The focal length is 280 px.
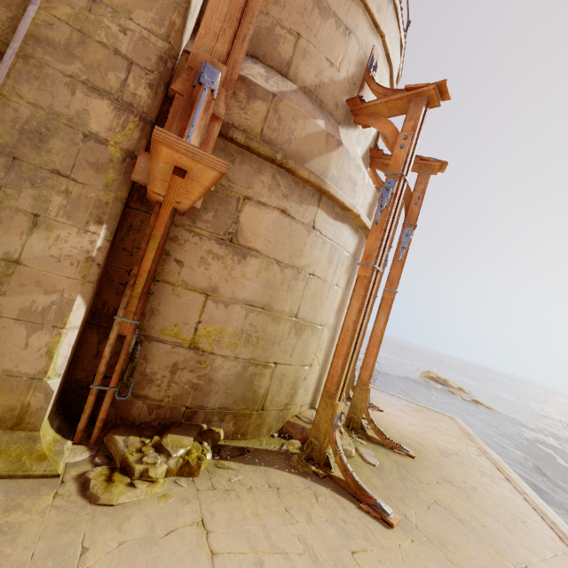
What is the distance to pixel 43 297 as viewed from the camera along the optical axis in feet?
7.45

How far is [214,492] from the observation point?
8.15 ft

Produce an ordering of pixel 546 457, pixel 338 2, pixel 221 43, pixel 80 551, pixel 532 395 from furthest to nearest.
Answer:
pixel 532 395, pixel 546 457, pixel 338 2, pixel 221 43, pixel 80 551

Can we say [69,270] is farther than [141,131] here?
No

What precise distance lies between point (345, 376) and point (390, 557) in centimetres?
164

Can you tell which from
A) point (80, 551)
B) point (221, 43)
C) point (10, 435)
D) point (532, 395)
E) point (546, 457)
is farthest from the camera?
point (532, 395)

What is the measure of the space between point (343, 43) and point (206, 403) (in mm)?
5163

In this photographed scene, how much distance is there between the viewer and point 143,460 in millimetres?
2369

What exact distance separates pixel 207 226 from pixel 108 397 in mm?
1893

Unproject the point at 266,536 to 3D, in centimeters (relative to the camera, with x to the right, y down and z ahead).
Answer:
(-13, 195, 220)

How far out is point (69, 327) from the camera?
2.37 m

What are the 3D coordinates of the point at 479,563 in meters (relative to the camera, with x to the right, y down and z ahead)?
(1.82, 2.60, 2.64)

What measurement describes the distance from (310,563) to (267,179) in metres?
3.48

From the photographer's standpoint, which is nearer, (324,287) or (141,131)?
(141,131)

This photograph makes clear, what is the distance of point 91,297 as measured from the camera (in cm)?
261

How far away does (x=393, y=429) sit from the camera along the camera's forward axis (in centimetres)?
566

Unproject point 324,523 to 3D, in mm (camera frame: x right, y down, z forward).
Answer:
(360, 2130, 2529)

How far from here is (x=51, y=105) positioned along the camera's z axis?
2324 millimetres

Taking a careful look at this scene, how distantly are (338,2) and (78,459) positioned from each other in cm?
613

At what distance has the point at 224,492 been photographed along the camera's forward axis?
2.52 metres

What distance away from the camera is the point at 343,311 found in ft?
15.8

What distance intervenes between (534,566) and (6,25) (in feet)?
23.2

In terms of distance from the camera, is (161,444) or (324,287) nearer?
(161,444)
